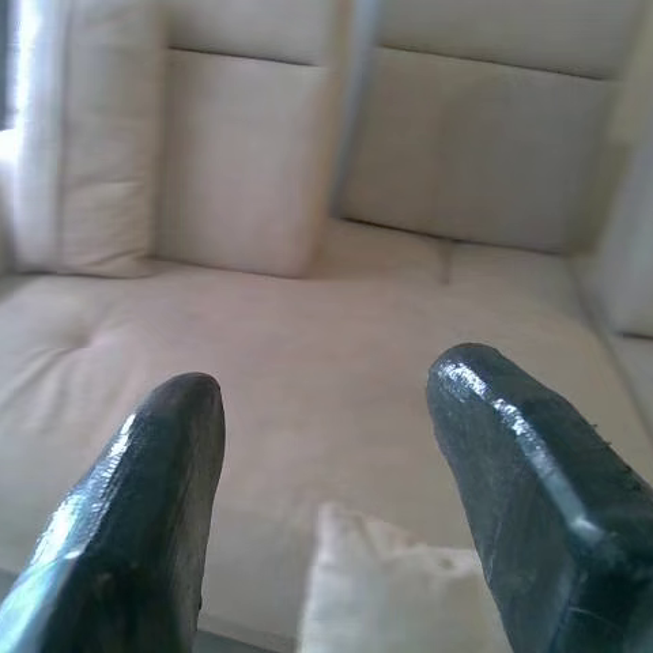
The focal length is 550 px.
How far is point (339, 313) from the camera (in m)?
0.925
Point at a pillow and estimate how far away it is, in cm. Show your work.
Position in the image: (91, 55)
Edges: (16, 131), (157, 140)
Size in pixels = √((157 - 16)² + (140 - 131)²) = 141 px
Real size ≈ 23.8 cm
Distance from the camera = focal length · real size / size in pixels = 550 · 23.8 / 141 = 92.8 cm
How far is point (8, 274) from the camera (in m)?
0.975
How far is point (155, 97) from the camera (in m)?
0.941
